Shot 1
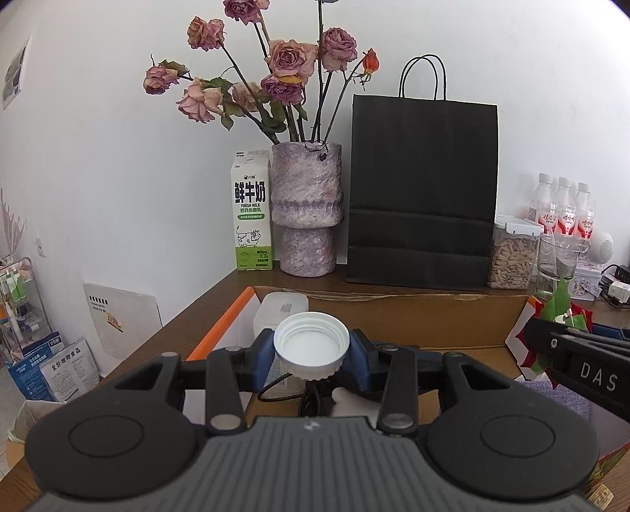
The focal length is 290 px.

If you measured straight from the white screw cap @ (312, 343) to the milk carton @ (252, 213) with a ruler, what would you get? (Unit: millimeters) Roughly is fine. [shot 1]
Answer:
roughly 445 mm
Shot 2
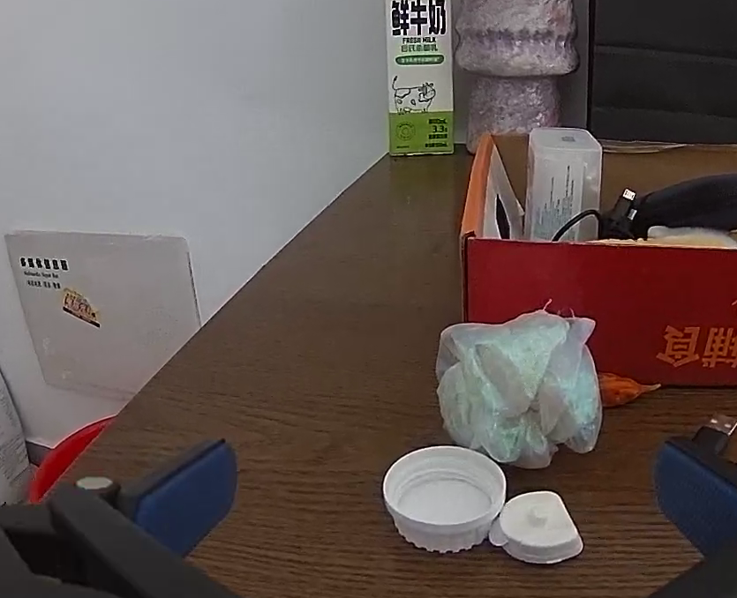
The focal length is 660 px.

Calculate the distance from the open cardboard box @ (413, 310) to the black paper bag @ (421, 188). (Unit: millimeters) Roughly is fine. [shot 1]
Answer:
roughly 243 mm
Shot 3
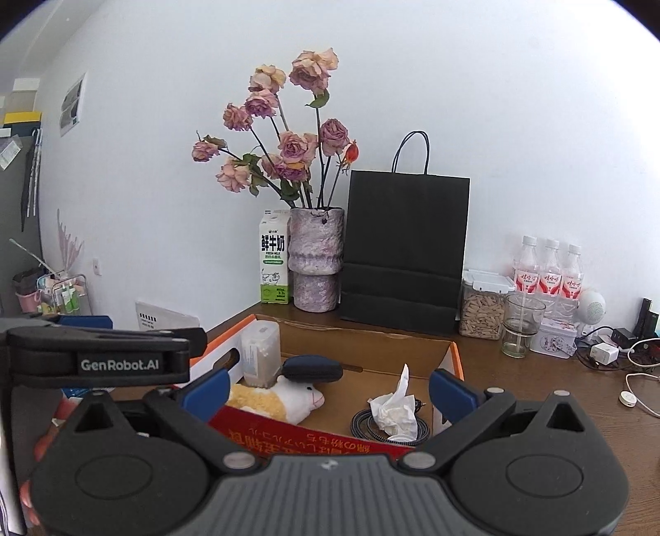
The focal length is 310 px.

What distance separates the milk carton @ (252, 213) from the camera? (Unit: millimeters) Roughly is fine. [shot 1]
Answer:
roughly 548 mm
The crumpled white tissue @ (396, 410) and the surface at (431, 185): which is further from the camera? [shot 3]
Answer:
the surface at (431, 185)
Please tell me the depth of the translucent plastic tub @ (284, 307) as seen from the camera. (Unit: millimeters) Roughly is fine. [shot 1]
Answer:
roughly 255 mm
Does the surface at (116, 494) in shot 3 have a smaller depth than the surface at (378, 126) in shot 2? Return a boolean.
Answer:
true
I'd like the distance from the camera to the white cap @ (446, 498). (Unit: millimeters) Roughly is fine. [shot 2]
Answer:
roughly 215 mm
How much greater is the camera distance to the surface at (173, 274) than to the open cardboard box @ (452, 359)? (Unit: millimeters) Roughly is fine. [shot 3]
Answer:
roughly 644 mm
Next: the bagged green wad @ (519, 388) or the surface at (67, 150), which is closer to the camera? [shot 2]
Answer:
the bagged green wad @ (519, 388)
